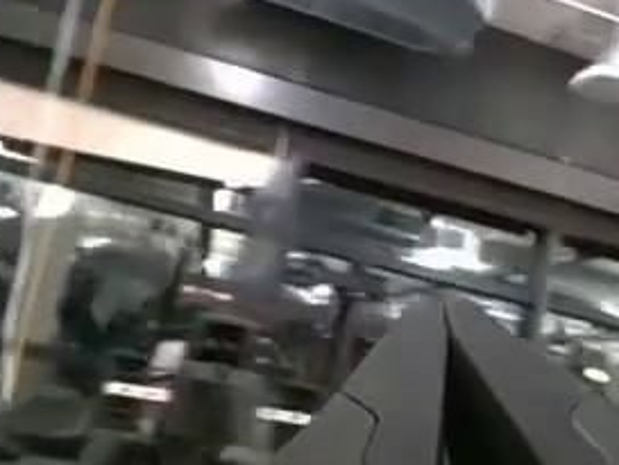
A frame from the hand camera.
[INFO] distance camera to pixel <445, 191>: 388 centimeters
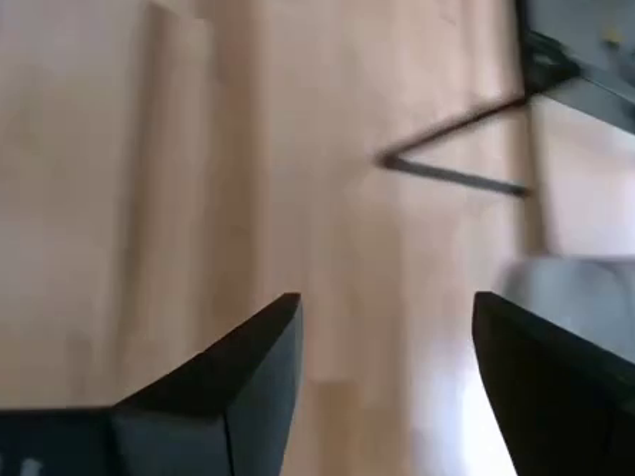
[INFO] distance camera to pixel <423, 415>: 37 centimeters
